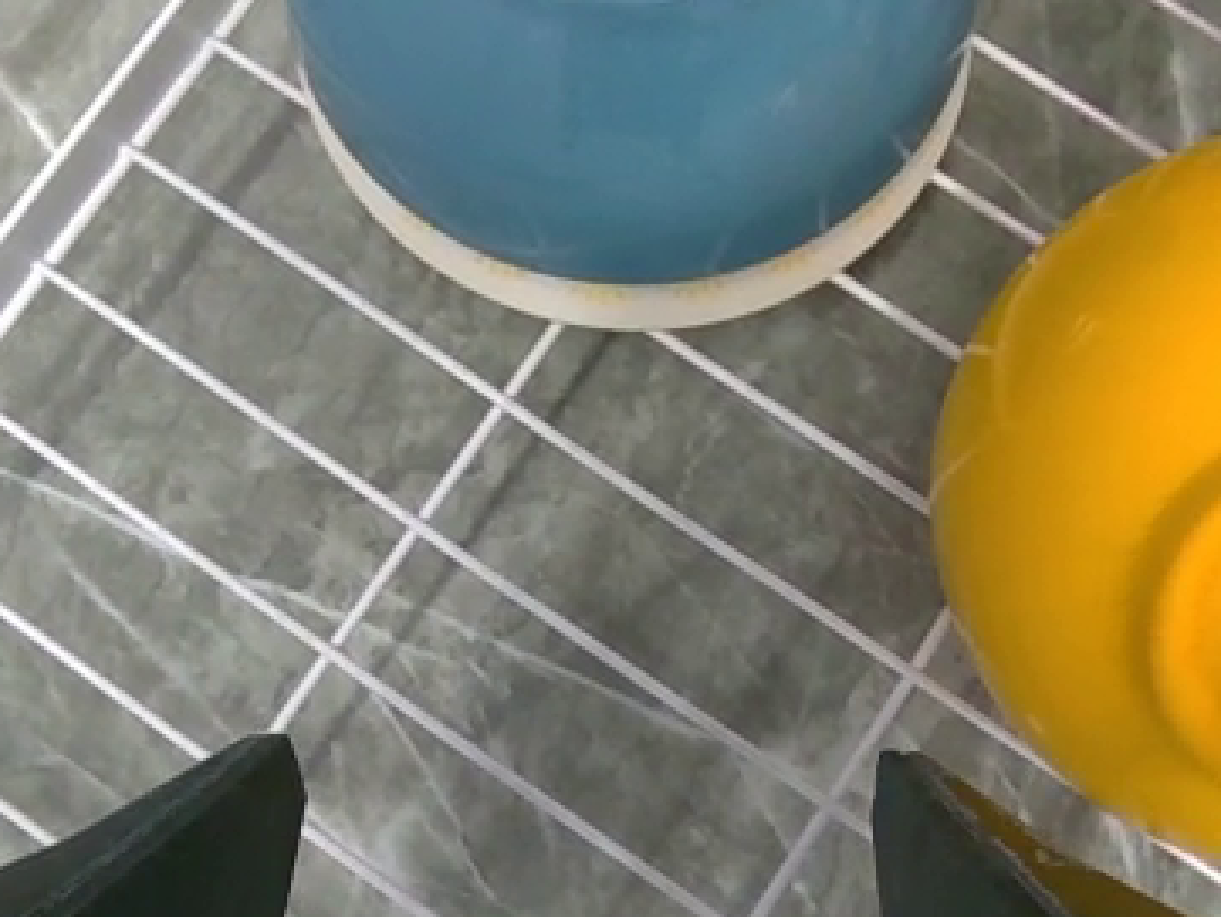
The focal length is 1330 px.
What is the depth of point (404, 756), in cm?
26.6
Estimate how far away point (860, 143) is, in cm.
20.3
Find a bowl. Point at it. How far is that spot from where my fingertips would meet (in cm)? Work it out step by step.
Where the fingertips would meet: at (582, 775), depth ≈ 14.9 cm
Bowl: at (634, 52), depth ≈ 18.3 cm
Forward = object depth − fingertip depth = 18.3 − 14.9 = 3.4 cm
Right of the fingertips ≈ 0.6 cm
Down from the fingertips ≈ -9.6 cm
Total distance = √(forward² + right² + down²) = √(3.4² + 0.6² + (-9.6)²) = 10.2 cm
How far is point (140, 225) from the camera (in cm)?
28.2
